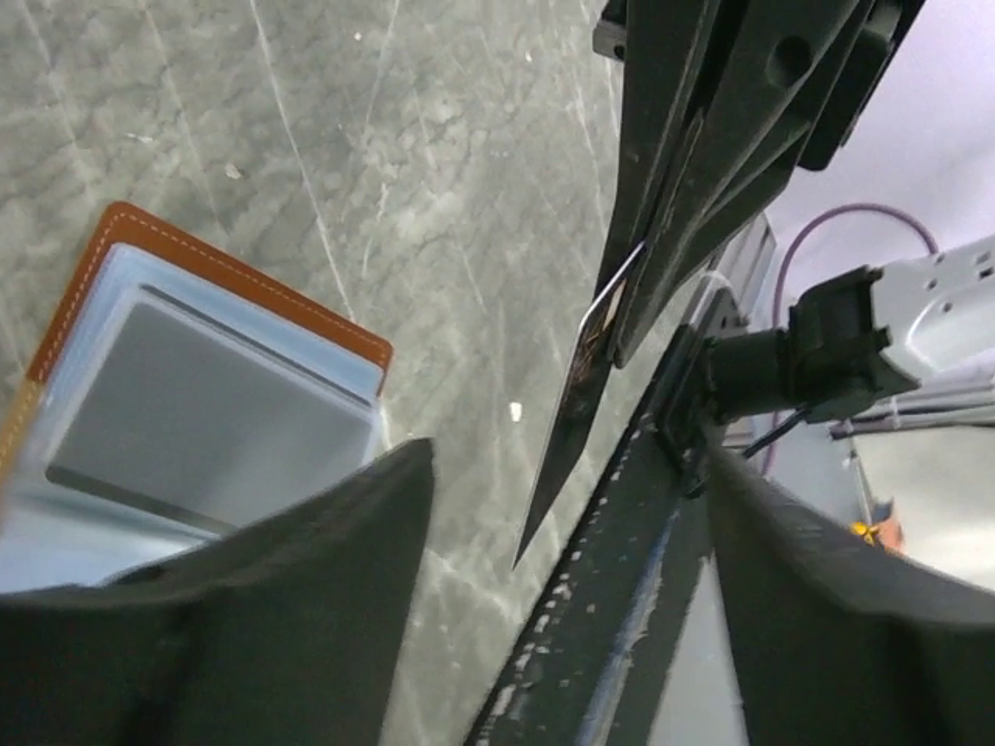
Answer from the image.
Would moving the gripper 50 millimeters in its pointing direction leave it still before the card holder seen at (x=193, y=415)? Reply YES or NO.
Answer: NO
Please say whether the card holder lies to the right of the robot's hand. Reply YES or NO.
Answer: NO
